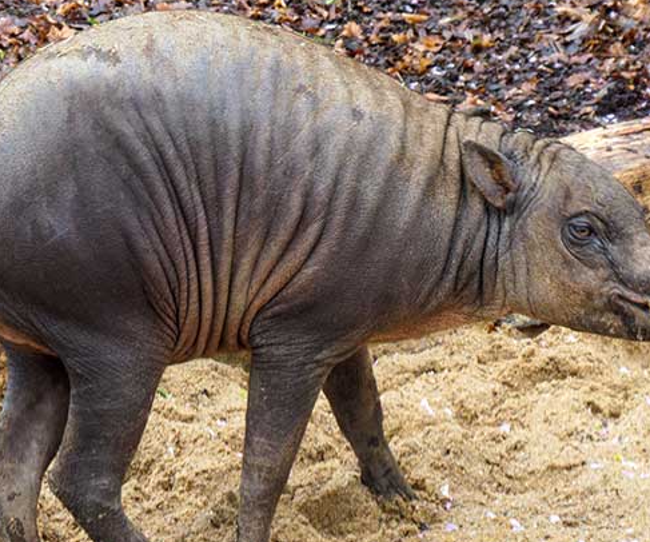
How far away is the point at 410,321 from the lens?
18.6 feet

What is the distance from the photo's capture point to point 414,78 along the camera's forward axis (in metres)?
9.72

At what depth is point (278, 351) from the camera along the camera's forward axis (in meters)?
5.43

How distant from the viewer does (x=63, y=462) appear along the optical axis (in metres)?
5.36

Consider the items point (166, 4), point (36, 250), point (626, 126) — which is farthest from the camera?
point (166, 4)

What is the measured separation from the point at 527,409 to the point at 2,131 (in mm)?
3105

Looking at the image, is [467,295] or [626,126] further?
[626,126]

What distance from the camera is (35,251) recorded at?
16.4ft

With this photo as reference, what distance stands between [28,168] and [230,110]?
0.79 m

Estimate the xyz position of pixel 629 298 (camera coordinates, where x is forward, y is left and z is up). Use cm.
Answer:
(560, -123, -11)

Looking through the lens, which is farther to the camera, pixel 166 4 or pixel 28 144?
pixel 166 4

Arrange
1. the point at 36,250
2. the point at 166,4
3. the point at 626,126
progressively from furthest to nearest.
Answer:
the point at 166,4
the point at 626,126
the point at 36,250

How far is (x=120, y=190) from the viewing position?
5074mm

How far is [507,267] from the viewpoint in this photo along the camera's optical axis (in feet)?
18.8

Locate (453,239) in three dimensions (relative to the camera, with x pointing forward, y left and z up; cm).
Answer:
(563, -52, 13)

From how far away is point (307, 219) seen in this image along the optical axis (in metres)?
5.34

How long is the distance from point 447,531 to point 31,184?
2.36 m

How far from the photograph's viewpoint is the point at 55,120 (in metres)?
5.03

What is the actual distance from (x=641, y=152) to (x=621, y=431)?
190cm

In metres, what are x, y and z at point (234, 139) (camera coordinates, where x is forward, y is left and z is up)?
(5.27, 0.34, 0.50)

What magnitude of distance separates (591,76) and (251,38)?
4.59 metres

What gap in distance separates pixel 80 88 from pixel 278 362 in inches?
50.5

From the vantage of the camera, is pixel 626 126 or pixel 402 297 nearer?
pixel 402 297
